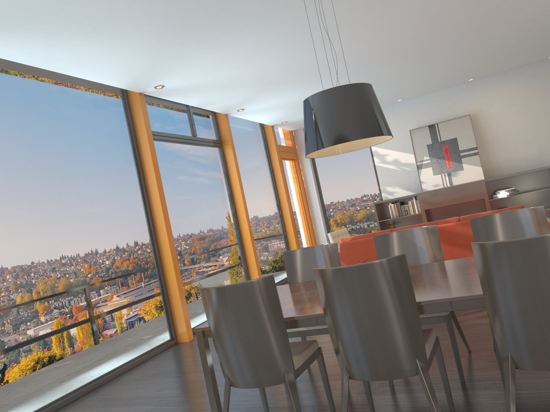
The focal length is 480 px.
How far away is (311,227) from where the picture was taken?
1077 centimetres

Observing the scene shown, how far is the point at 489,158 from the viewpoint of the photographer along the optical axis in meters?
9.53

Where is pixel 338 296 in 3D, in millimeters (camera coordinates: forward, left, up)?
(2290, -306, -455)

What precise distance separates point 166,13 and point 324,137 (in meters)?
2.09

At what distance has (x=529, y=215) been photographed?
10.8 ft

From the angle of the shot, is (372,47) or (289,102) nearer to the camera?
(372,47)

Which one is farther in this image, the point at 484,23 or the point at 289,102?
the point at 289,102

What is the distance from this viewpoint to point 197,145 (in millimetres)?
7313

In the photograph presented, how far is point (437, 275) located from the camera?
9.52 feet

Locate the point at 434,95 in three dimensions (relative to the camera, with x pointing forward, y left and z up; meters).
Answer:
(9.87, -3.31, 2.21)

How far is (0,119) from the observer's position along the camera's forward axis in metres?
4.32

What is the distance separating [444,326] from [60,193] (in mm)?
3875

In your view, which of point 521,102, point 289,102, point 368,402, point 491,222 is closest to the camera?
point 368,402

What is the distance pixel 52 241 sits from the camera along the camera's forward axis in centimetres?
455

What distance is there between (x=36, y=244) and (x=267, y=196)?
5.40m

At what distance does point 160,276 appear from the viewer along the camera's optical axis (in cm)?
587

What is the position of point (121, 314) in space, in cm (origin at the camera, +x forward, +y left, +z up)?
(516, 167, -122)

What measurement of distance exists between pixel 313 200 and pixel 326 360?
7.03m

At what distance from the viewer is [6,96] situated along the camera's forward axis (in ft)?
14.5

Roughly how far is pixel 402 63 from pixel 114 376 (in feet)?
18.8

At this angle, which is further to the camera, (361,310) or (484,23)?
(484,23)

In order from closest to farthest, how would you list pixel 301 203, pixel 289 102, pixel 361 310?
1. pixel 361 310
2. pixel 289 102
3. pixel 301 203

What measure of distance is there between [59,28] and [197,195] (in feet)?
11.4
